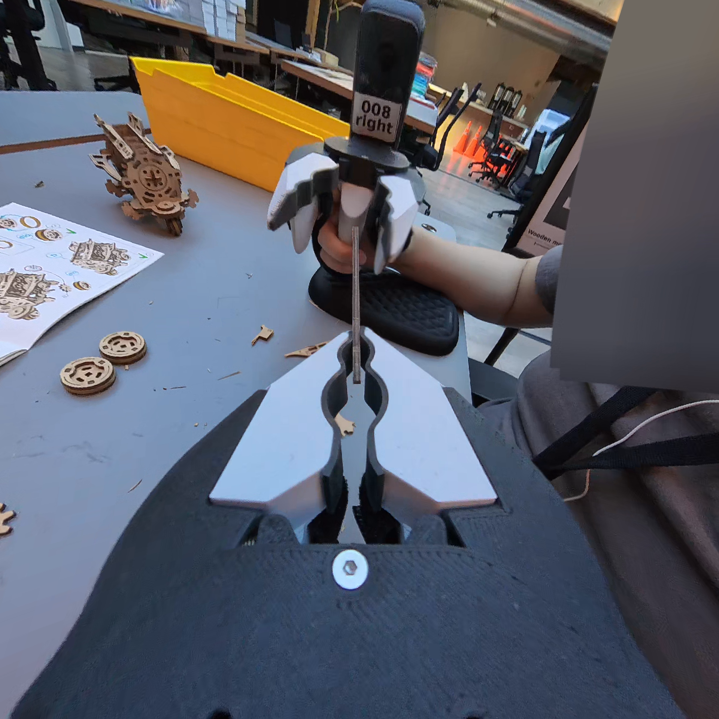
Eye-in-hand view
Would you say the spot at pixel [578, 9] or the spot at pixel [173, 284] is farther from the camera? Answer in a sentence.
That's the spot at pixel [578, 9].
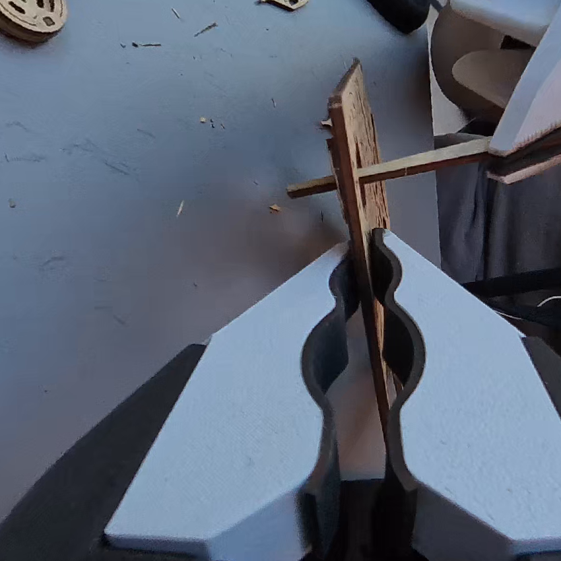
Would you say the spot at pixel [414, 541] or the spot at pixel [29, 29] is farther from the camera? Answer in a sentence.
That's the spot at pixel [29, 29].
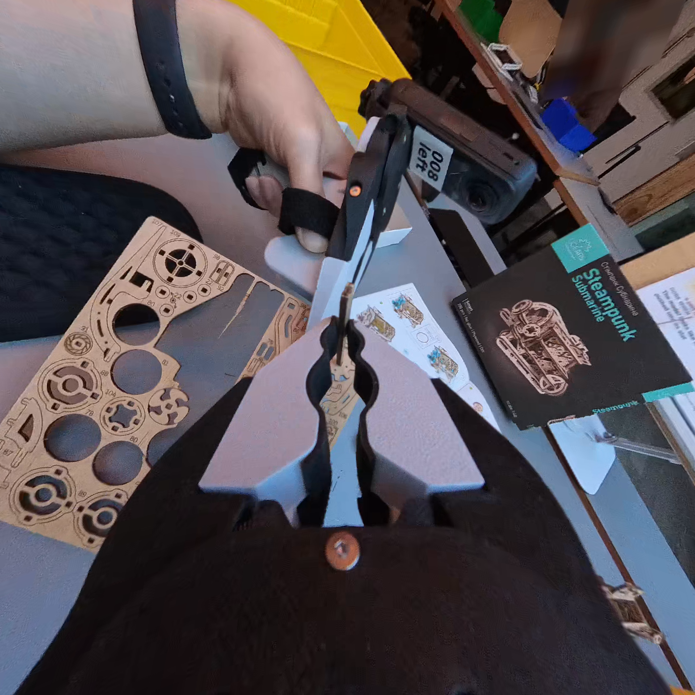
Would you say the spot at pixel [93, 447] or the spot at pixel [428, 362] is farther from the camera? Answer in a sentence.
That's the spot at pixel [428, 362].
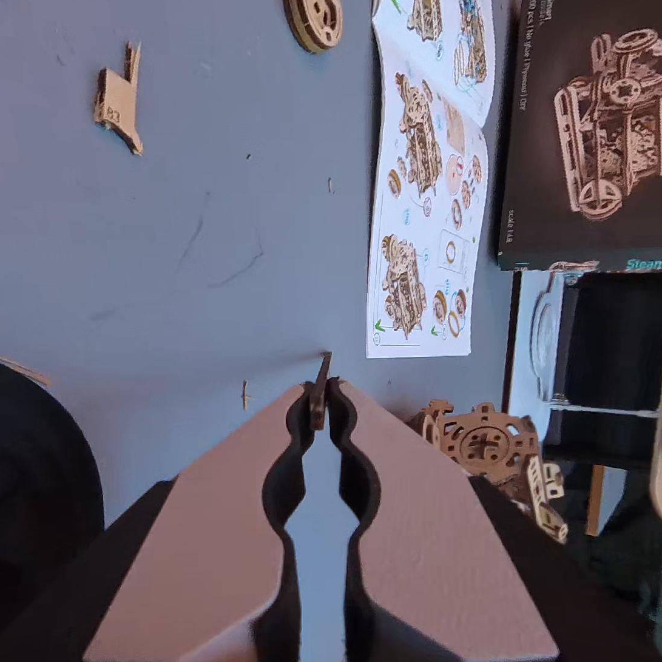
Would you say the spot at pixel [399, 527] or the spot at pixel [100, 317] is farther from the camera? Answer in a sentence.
That's the spot at pixel [100, 317].
